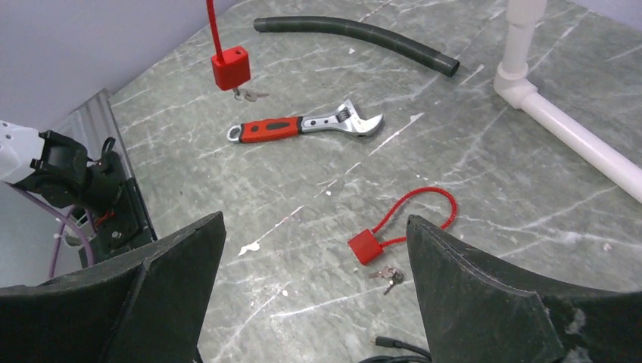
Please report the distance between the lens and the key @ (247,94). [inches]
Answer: Around 22.9in.
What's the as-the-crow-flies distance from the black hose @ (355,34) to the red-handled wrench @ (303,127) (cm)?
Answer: Around 19.5cm.
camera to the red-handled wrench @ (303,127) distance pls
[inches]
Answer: Around 19.8in.
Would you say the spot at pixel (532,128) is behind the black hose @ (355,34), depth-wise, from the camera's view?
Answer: No.
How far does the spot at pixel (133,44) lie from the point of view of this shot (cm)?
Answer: Around 68.6cm.
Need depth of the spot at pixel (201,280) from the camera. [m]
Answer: Around 0.122m.
